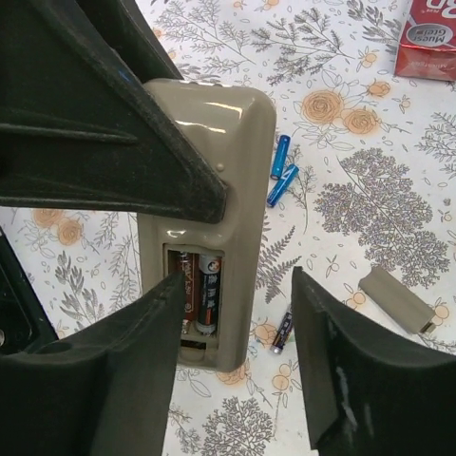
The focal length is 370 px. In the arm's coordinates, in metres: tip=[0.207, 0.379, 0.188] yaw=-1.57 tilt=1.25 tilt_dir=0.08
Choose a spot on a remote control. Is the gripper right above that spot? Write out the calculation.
Remote control: pixel (241, 190)
Spot straight below the gripper: (238, 280)
Offset right in the image ≈ 0.009 m
Offset up in the image ≈ 0.024 m
Image right, in the arm's axes = (cos(yaw), sin(yaw)) = (cos(-1.57), sin(-1.57)) = (0.001, -1.000)
Image up, in the arm's axes = (-sin(yaw), cos(yaw)) = (1.000, 0.001)
Move = offset right · image right + offset up · image up = 0.009 · (0.001, -1.000) + 0.024 · (1.000, 0.001) = (0.024, -0.009) m
Goal = tip + move = (0.207, 0.379) + (0.024, -0.009) = (0.231, 0.370) m
Distance to move = √(0.024² + (-0.009)²) = 0.026 m
Lined up (within 0.02 m)? 0.026 ≥ 0.02, so no
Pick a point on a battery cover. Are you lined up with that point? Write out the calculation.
Battery cover: pixel (398, 299)
Spot straight below the gripper: (238, 280)
Offset right in the image ≈ 0.087 m
Offset up in the image ≈ 0.020 m (as if seen from straight overhead; perspective puts the point's pixel below the landing spot)
Image right, in the arm's axes = (cos(yaw), sin(yaw)) = (cos(-1.57), sin(-1.57)) = (0.001, -1.000)
Image up, in the arm's axes = (-sin(yaw), cos(yaw)) = (1.000, 0.001)
Move = offset right · image right + offset up · image up = 0.087 · (0.001, -1.000) + 0.020 · (1.000, 0.001) = (0.020, -0.087) m
Goal = tip + move = (0.207, 0.379) + (0.020, -0.087) = (0.227, 0.292) m
Distance to move = √(0.020² + (-0.087)²) = 0.089 m
Lined up (within 0.02 m)? 0.089 ≥ 0.02, so no
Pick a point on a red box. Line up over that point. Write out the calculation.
Red box: pixel (438, 33)
Spot straight below the gripper: (238, 280)
Offset right in the image ≈ 0.145 m
Offset up in the image ≈ 0.239 m
Image right, in the arm's axes = (cos(yaw), sin(yaw)) = (cos(-1.57), sin(-1.57)) = (0.001, -1.000)
Image up, in the arm's axes = (-sin(yaw), cos(yaw)) = (1.000, 0.001)
Move = offset right · image right + offset up · image up = 0.145 · (0.001, -1.000) + 0.239 · (1.000, 0.001) = (0.239, -0.145) m
Goal = tip + move = (0.207, 0.379) + (0.239, -0.145) = (0.446, 0.234) m
Distance to move = √(0.239² + (-0.145)²) = 0.280 m
Lined up before moving (within 0.02 m)? 0.280 ≥ 0.02, so no
